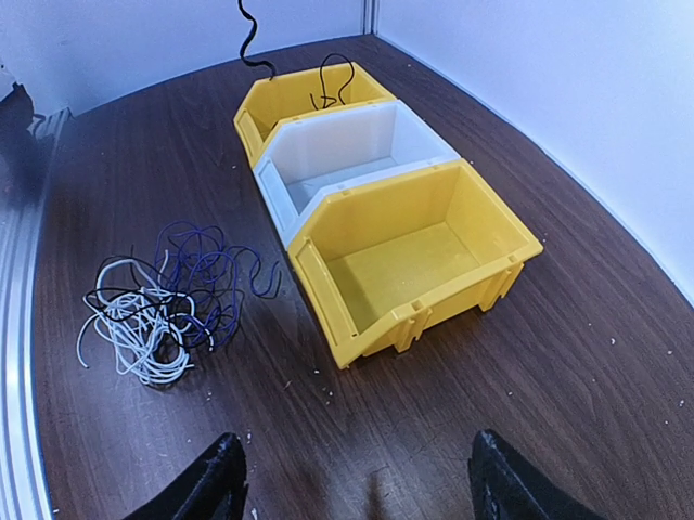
In the pointing direction, the distance still to close between the jaws and the white plastic bin @ (319, 156) is 13.8 inches.
Straight-line range from the fingertips to the yellow plastic bin @ (401, 254): 10.8 inches.
Lining up the fingers on the white plastic bin @ (319, 156) means moving them 1.6 inches to the left and 1.2 inches up.
